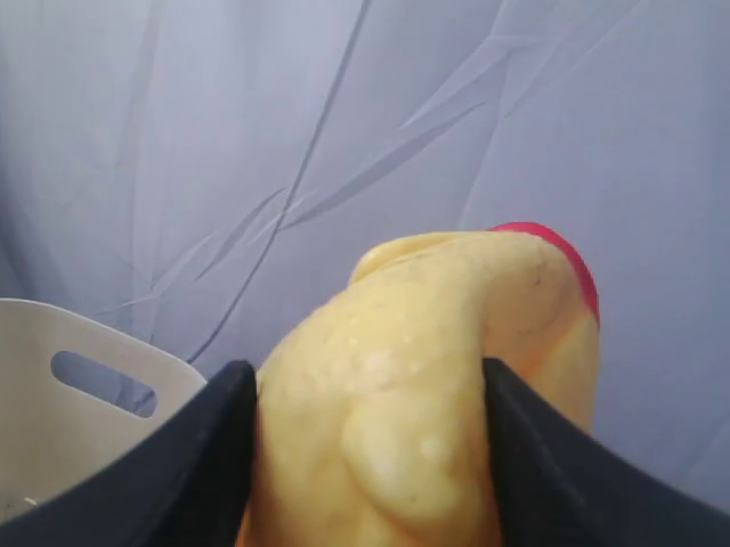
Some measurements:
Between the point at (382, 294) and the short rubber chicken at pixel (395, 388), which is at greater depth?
point at (382, 294)

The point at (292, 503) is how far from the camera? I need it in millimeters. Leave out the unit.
96

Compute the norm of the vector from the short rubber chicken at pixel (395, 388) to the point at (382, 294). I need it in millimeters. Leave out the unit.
25

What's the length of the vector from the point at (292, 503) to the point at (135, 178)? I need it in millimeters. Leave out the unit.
499

